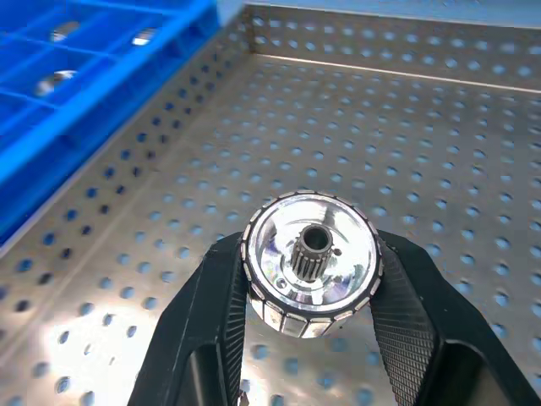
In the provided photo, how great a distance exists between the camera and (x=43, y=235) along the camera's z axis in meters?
0.17

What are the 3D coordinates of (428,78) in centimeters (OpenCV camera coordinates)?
(13.3, -9.9, 26.3)

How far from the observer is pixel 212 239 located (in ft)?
0.64

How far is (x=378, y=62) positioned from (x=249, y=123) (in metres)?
0.12

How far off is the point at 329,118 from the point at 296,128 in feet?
0.09

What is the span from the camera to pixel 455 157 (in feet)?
0.70

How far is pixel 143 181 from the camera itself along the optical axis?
22.6 centimetres

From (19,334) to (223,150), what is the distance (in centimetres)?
16.0

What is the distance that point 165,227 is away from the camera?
0.672 feet

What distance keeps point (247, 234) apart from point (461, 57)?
246 mm

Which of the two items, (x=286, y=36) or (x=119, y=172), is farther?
(x=286, y=36)

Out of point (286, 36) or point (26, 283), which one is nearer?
point (26, 283)

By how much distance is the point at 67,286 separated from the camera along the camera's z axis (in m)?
0.19

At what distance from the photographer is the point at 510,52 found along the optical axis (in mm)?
230

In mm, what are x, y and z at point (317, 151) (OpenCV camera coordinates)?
(38, -35, 230)

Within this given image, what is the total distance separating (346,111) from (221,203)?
4.70 inches

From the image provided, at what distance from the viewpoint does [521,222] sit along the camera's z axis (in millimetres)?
182

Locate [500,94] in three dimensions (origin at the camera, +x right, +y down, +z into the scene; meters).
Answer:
(0.177, -0.081, 0.244)

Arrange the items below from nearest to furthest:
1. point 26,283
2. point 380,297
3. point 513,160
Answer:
1. point 380,297
2. point 26,283
3. point 513,160

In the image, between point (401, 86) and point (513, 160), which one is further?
point (401, 86)

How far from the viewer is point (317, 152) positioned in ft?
0.76

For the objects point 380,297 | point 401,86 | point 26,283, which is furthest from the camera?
point 401,86

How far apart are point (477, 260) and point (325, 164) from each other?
0.339 ft
